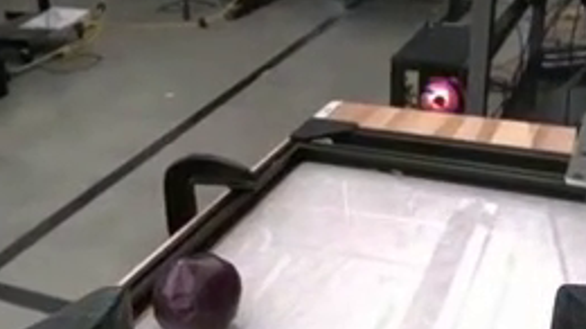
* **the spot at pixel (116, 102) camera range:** 11.5 feet
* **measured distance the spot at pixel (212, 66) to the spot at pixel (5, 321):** 7.1 feet
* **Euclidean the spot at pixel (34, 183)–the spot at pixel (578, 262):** 8.1 feet
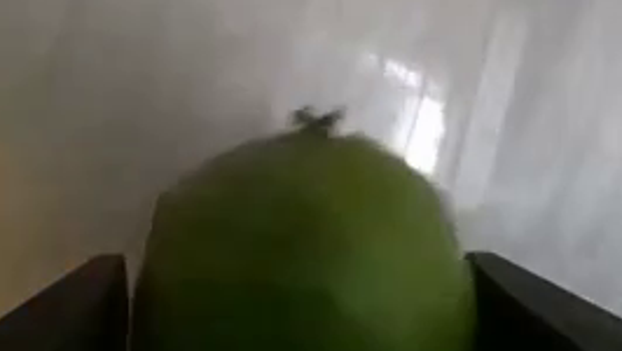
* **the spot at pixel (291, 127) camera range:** 0.4 feet
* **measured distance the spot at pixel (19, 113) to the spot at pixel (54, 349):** 0.2 feet
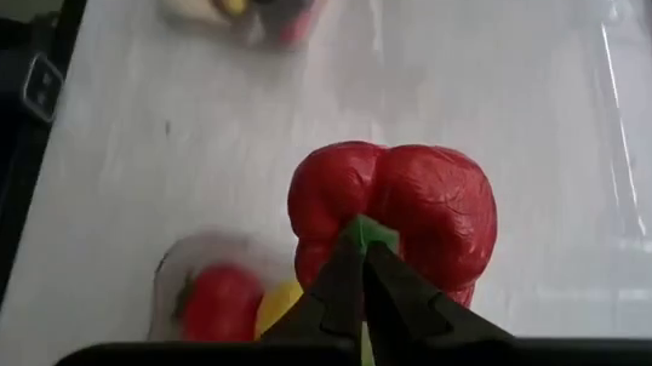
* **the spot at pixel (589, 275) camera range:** 1.4 feet
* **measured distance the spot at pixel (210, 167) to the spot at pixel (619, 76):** 1.8 feet
